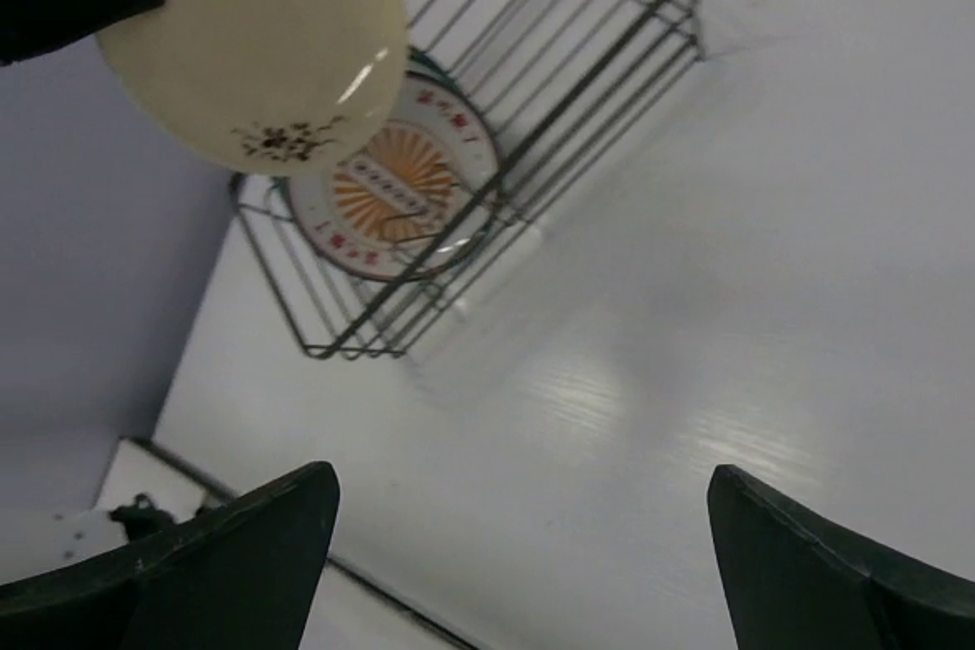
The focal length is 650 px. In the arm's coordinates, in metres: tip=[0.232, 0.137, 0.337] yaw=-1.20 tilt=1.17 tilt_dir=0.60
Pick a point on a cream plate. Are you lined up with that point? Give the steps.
Cream plate: at (274, 87)
Where the gripper would land, going straight down: (777, 527)
Offset right in the image: about -0.196 m
Offset up in the image: about 0.229 m
Image right, in the arm's axes = (cos(yaw), sin(yaw)) = (cos(-1.20), sin(-1.20)) = (0.362, -0.932)
Image up, in the arm's axes = (-sin(yaw), cos(yaw)) = (0.932, 0.362)
Move = offset right * image right + offset up * image up = -0.196 * (0.362, -0.932) + 0.229 * (0.932, 0.362) = (0.142, 0.266) m
Goal = tip + move = (0.232, 0.137) + (0.142, 0.266) = (0.374, 0.403) m
Distance to move = sqrt(0.142^2 + 0.266^2) = 0.302 m
Lined up (within 0.02 m)? 0.302 >= 0.02, so no
